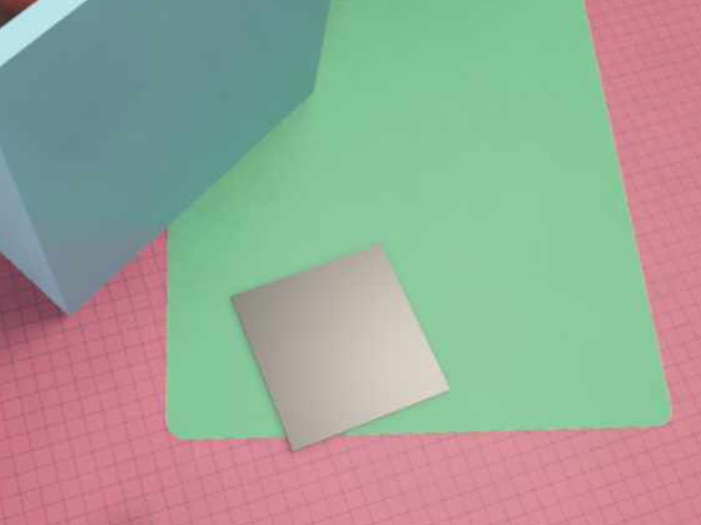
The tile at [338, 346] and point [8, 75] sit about 25.2 cm from each other.
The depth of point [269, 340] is 49.1 cm.
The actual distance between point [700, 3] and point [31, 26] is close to 48.7 cm.
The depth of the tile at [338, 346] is 49.6 cm.
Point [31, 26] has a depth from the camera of 29.4 cm.
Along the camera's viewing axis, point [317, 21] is 48.6 cm out.
